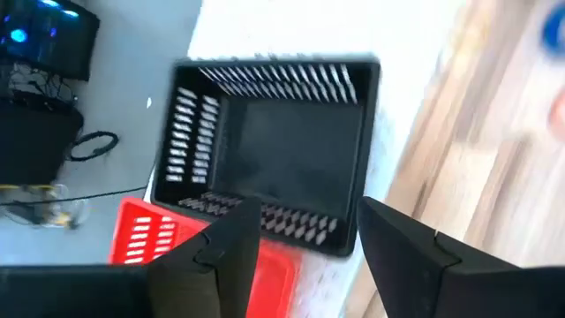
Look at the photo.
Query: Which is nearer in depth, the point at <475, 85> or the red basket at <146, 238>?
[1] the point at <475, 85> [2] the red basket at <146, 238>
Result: [2]
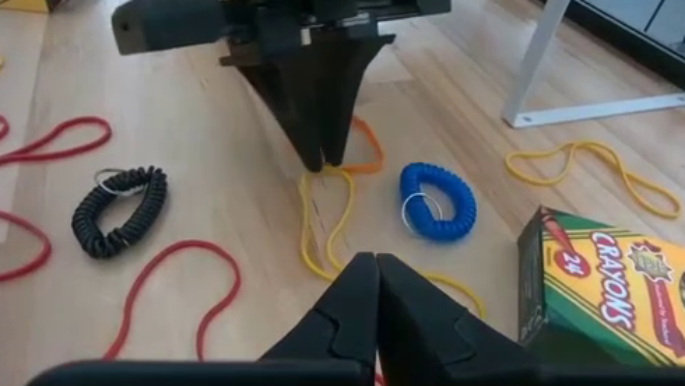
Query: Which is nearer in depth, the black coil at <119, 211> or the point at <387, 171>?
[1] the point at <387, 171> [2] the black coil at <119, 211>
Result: [2]
